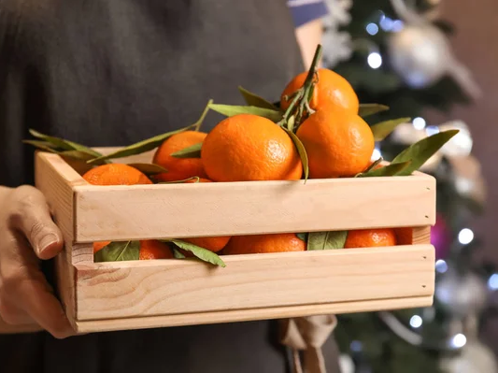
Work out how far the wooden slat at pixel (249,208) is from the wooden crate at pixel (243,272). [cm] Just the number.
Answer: 4.5
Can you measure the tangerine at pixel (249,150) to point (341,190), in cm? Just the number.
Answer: 7.0
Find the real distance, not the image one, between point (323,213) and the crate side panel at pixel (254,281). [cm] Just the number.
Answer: 6.8
